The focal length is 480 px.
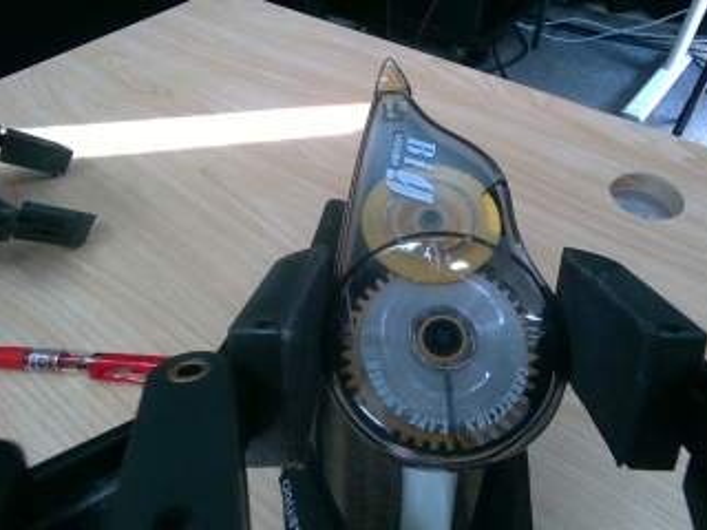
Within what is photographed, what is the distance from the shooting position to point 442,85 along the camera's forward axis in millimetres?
433

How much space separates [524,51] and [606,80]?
309 millimetres

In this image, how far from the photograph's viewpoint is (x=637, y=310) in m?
0.070

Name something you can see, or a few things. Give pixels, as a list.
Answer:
- clear correction tape dispenser [436,308]

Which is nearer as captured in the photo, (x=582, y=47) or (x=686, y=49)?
(x=686, y=49)

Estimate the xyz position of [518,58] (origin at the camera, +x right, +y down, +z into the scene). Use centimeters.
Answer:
(58.2, -73.1, 164.5)

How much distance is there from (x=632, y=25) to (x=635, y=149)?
71.11 inches

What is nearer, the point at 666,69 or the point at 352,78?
the point at 352,78

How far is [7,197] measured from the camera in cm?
36.7

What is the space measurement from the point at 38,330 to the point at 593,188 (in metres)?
0.364

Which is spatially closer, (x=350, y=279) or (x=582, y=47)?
(x=350, y=279)

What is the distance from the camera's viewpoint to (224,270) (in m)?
0.307

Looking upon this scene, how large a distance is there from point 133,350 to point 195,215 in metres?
0.107

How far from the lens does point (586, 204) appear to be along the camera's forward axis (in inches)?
12.61

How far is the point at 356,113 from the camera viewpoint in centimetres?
41.1

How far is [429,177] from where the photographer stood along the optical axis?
9.7cm

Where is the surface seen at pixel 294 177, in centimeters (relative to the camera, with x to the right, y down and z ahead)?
(-4.2, -6.5, 36.1)

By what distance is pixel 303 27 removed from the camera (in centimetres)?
52.8
